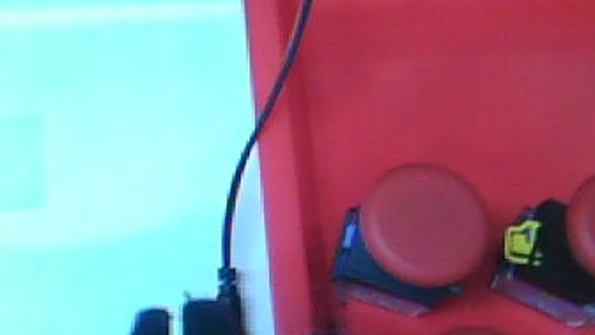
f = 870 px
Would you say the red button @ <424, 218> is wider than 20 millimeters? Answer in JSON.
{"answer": true}
